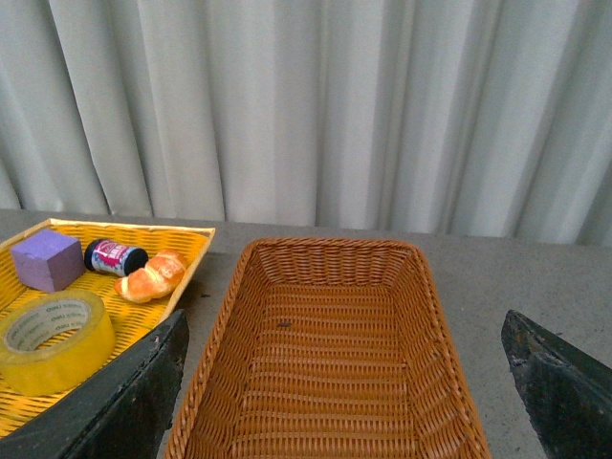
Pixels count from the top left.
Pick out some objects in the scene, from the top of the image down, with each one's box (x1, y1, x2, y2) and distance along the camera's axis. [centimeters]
yellow tray: [0, 219, 215, 438], 48.2 cm
purple cube: [11, 230, 85, 293], 49.5 cm
brown wooden tray: [165, 238, 491, 459], 43.8 cm
orange croissant: [115, 250, 187, 303], 49.1 cm
yellow tape roll: [0, 290, 115, 396], 36.7 cm

